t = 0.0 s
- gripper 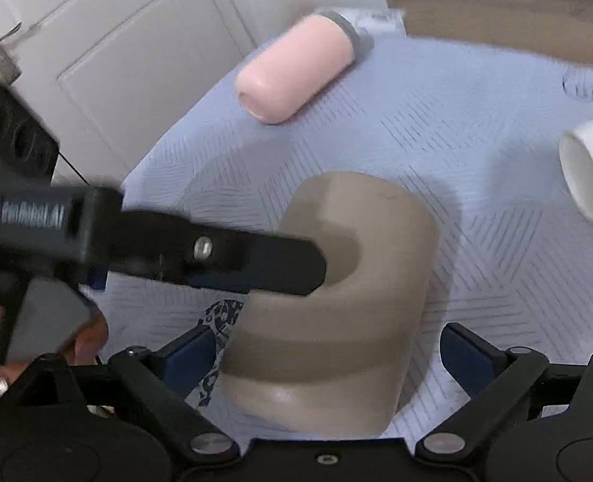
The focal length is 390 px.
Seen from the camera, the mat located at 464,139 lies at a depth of 25 centimeters.
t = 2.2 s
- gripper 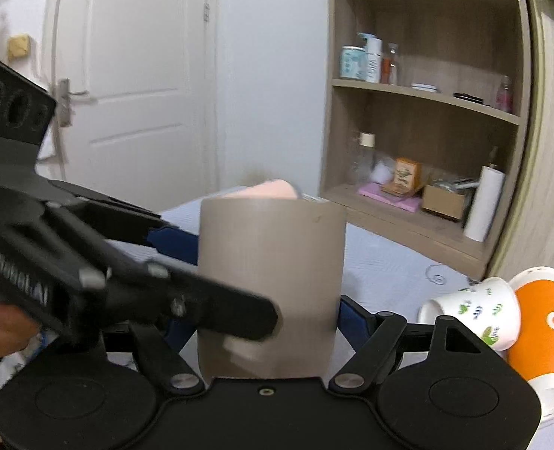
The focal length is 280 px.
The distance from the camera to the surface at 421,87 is 57 centimeters.
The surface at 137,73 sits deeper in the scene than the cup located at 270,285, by 89 centimeters.
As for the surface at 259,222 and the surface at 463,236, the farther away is the surface at 463,236.
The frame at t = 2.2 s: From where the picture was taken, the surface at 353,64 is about 58 centimeters away.
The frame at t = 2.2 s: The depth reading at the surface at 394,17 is 64 centimeters.
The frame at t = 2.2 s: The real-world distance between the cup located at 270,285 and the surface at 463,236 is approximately 66 centimeters.
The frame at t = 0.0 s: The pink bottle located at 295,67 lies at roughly 30 centimeters from the camera.
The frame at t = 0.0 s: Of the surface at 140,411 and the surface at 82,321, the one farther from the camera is the surface at 82,321.
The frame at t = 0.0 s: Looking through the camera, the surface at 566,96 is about 23 centimeters away.
